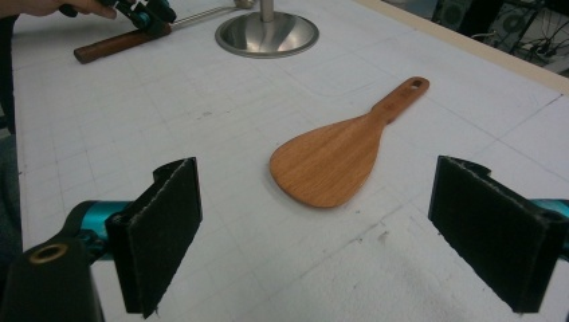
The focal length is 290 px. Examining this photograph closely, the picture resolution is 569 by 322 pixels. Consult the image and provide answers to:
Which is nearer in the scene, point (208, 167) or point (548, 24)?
point (208, 167)

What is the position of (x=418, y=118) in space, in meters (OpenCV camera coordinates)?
(0.133, -0.042, 0.290)

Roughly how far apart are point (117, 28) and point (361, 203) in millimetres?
438

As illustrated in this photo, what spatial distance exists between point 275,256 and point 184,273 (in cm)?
5.9

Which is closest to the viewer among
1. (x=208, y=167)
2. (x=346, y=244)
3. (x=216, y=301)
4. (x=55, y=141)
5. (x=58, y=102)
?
(x=216, y=301)

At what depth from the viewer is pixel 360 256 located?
0.632 ft

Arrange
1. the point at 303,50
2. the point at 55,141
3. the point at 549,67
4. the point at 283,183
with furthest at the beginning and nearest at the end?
1. the point at 549,67
2. the point at 303,50
3. the point at 55,141
4. the point at 283,183

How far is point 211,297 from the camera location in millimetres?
176

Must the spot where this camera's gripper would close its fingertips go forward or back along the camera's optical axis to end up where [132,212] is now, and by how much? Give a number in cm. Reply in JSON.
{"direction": "back", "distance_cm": 4.7}

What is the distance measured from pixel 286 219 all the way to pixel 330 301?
0.062m

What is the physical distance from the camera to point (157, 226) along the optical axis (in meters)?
0.072

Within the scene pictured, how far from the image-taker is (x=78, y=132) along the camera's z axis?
0.276 meters

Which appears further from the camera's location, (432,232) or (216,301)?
(432,232)

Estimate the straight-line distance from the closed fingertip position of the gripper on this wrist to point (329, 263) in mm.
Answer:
100

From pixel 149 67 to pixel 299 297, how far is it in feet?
1.044

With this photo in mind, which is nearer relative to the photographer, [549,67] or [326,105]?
[326,105]

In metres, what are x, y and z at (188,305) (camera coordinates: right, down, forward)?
(-0.057, 0.086, 0.173)

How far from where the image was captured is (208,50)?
0.385 metres

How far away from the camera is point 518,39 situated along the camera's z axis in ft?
4.504

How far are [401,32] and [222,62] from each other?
262 mm

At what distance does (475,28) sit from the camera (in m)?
1.452

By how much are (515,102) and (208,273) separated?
346 millimetres

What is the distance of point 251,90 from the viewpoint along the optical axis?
32.2cm

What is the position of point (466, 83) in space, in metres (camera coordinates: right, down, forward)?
(0.208, -0.088, 0.332)

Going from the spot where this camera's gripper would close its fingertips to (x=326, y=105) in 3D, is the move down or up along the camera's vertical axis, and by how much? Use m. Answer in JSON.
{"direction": "up", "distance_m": 0.064}

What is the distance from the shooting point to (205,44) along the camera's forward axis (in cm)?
39.5

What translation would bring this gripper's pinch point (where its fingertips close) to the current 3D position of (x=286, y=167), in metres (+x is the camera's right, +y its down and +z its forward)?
(-0.007, -0.001, 0.123)
